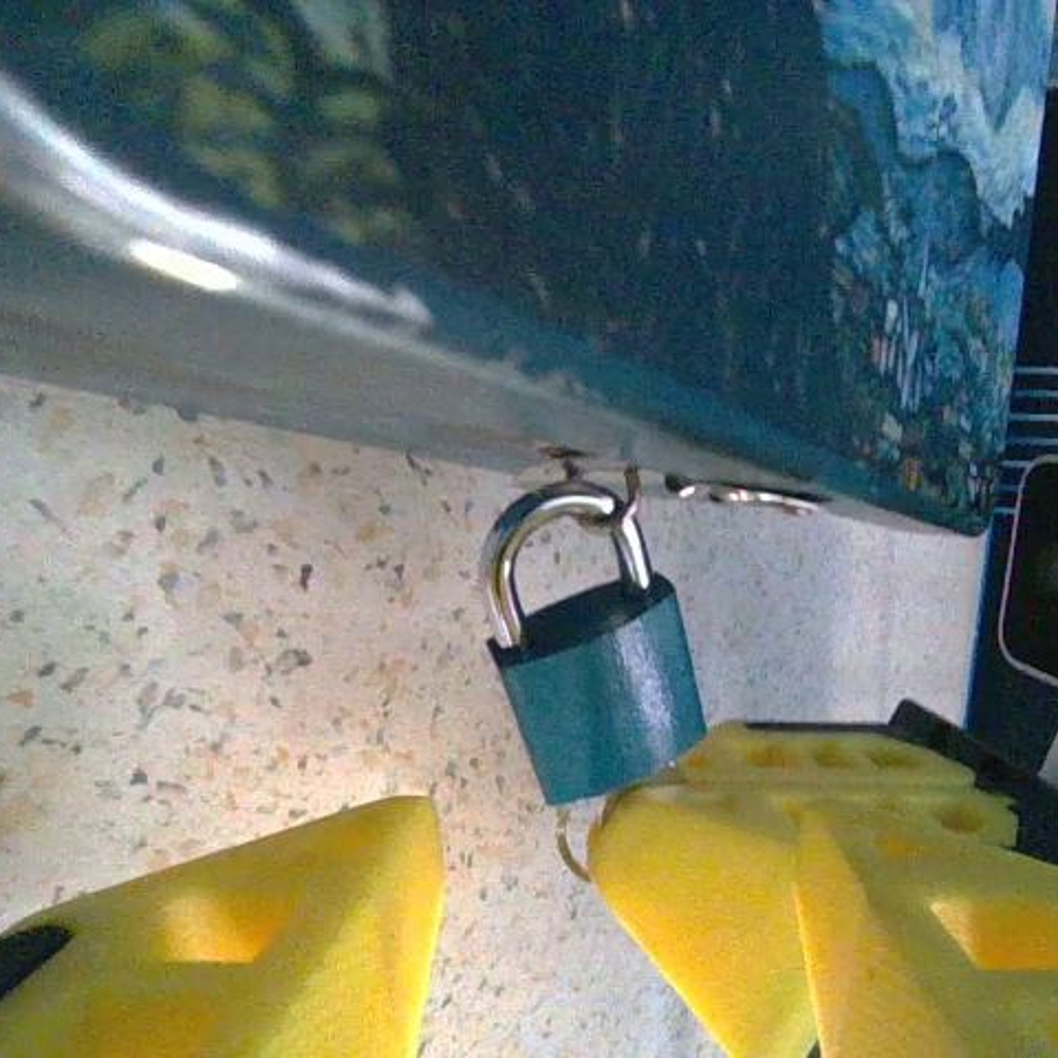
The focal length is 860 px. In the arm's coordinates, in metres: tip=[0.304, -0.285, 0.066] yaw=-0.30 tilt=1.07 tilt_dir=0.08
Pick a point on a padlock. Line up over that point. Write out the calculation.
Padlock: at (594, 666)
Where the gripper would land: (288, 741)
Error right in the image ≈ 0.013 m
Error up in the image ≈ 0.015 m
Image right, in the arm's axes = (cos(yaw), sin(yaw)) = (cos(-0.30), sin(-0.30)) = (0.955, -0.296)
Image up, in the arm's axes = (-sin(yaw), cos(yaw)) = (0.296, 0.955)
Move = error right * image right + error up * image up = 0.013 * (0.955, -0.296) + 0.015 * (0.296, 0.955) = (0.017, 0.010) m
Target = tip + move = (0.304, -0.285) + (0.017, 0.010) = (0.321, -0.275) m
Length of the move = sqrt(0.017^2 + 0.010^2) = 0.01972 m
Lined up already (within 0.02 m)? 0.01972 < 0.02, so yes
